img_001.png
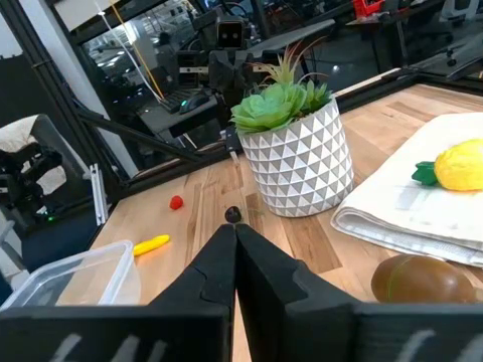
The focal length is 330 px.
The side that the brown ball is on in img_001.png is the right.
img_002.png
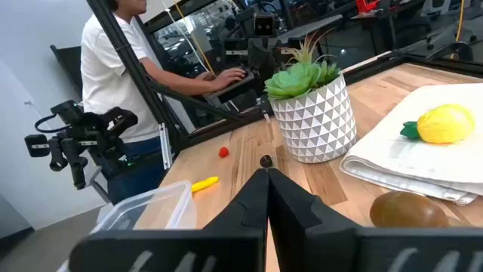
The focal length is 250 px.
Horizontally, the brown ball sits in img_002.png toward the right.
